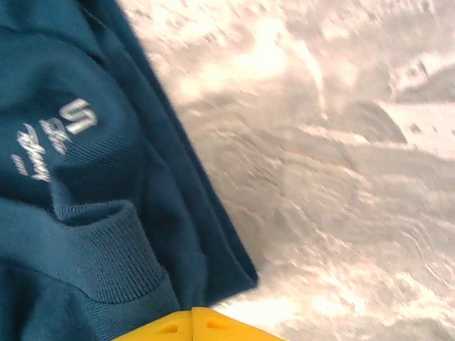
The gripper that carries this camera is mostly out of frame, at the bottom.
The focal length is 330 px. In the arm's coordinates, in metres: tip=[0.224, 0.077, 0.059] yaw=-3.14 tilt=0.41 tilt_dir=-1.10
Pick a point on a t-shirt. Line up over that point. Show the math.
T-shirt: at (75, 222)
Spot straight below the gripper: (207, 287)
Gap right in the image ~ -0.039 m
Gap up in the image ~ 0.029 m
Image right, in the arm's axes = (cos(yaw), sin(yaw)) = (cos(-3.14), sin(-3.14)) = (-1.000, -0.002)
Image up, in the arm's axes = (-sin(yaw), cos(yaw)) = (0.002, -1.000)
Move = gap right * image right + gap up * image up = -0.039 * (-1.000, -0.002) + 0.029 * (0.002, -1.000) = (0.039, -0.029) m
Target = tip + move = (0.224, 0.077) + (0.039, -0.029) = (0.263, 0.048) m
Distance to move = sqrt(0.039**2 + (-0.029)**2) = 0.049 m
Lined up already (within 0.02 m)? 0.049 >= 0.02, so no
